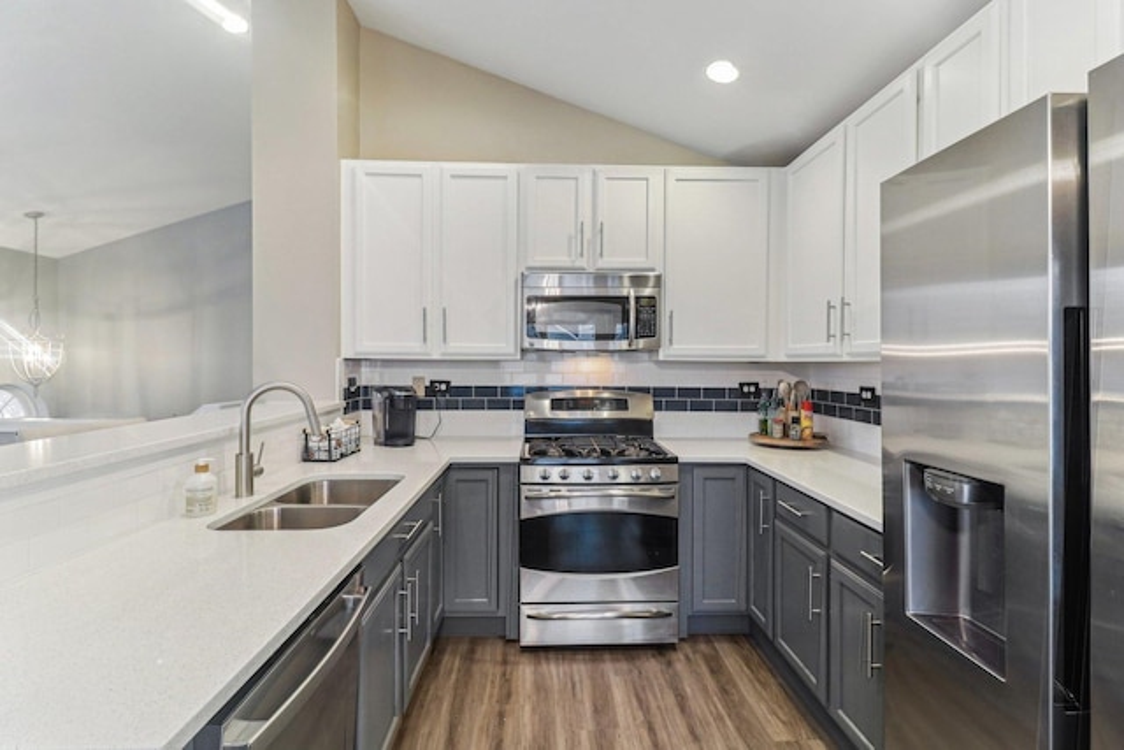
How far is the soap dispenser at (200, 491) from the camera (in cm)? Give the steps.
Edge pixels: (201, 458), (200, 517)
Physical size ≈ 17.0 cm
Size in pixels = √((201 − 200)² + (517 − 458)²) = 59 px
Focal length ≈ 600 px
Distance from the camera = focal length × physical size / size in pixels = 600 × 17.0 / 59 = 172.9 cm
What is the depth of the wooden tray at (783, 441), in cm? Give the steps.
Edge pixels: (748, 440), (828, 442)
Physical size ≈ 41.2 cm
Size in pixels = √((828 − 748)² + (442 − 440)²) = 80 px
Distance from the camera = focal length × physical size / size in pixels = 600 × 41.2 / 80 = 309.0 cm
